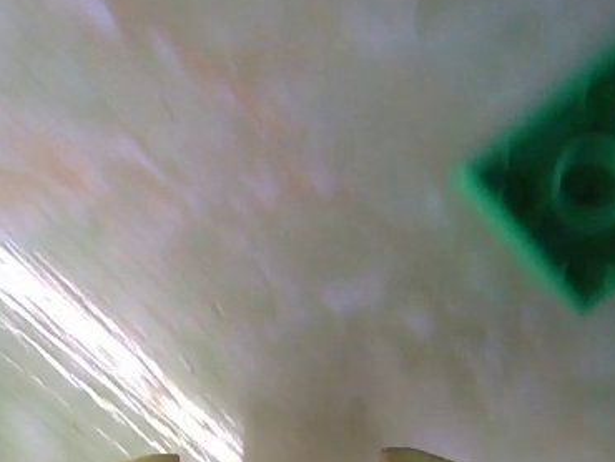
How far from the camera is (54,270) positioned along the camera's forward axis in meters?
0.138

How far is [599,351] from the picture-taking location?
0.136 metres

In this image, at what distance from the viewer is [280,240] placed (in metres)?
0.136

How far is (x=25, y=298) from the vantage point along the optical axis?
0.455ft

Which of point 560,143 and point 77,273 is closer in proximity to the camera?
point 560,143

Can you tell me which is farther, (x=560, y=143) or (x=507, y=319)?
(x=507, y=319)

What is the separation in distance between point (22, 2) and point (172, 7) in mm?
32

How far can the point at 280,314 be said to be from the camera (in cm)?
13.7

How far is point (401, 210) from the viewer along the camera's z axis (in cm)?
13.4

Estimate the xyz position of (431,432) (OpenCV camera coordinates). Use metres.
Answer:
(0.026, 0.043, 0.138)

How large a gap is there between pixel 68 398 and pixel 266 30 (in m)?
0.090

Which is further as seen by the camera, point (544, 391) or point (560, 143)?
point (544, 391)

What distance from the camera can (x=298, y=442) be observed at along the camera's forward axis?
140 mm

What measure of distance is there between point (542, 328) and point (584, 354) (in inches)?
0.40

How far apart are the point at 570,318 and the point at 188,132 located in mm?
88

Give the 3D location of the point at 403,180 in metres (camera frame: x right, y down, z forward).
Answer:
(0.019, -0.010, 0.134)

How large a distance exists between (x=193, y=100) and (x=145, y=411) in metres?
0.068

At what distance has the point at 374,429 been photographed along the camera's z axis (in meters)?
0.139

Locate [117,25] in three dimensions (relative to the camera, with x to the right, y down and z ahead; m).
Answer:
(-0.040, -0.043, 0.132)

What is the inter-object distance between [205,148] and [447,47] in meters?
0.053

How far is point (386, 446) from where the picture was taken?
13.9 centimetres
